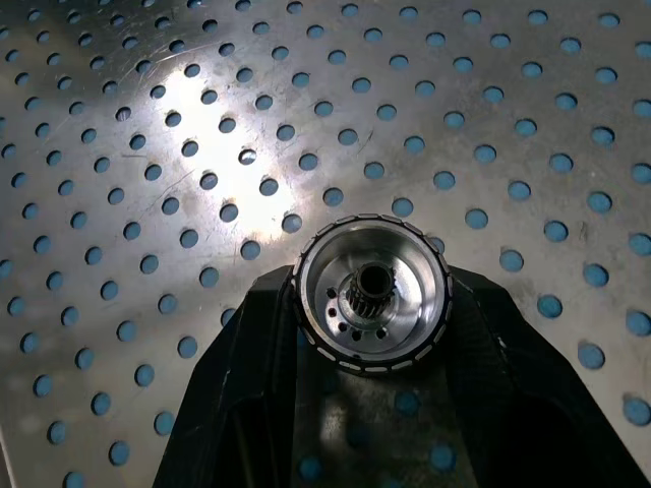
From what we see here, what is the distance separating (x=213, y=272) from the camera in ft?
0.400

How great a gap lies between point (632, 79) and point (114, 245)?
0.574ft

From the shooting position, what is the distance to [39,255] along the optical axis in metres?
0.132

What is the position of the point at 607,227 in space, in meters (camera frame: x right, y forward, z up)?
(0.082, 0.112, 0.006)

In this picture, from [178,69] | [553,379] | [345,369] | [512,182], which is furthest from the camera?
[178,69]

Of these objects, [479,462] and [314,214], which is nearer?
[479,462]

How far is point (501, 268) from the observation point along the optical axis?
112mm

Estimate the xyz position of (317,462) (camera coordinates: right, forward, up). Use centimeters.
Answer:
(0.0, 10.0, -5.4)

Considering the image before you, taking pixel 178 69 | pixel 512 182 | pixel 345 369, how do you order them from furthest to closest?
pixel 178 69
pixel 512 182
pixel 345 369

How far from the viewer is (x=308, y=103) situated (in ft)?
0.459

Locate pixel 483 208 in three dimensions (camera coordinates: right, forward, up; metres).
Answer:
(0.049, 0.119, 0.011)

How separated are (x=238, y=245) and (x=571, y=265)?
96 millimetres

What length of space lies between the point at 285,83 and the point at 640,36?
12.0 centimetres

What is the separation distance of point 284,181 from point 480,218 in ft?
0.203

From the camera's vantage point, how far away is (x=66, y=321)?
122 millimetres

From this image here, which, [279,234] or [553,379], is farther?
[279,234]

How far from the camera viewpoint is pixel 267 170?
0.133 m

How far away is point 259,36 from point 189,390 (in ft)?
0.449

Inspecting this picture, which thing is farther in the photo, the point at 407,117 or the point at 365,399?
the point at 407,117

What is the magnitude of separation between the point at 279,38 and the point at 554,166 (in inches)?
4.23

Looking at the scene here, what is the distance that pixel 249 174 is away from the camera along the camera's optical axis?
0.436 feet

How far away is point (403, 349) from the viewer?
0.291ft

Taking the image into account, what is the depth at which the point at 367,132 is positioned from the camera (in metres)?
0.133
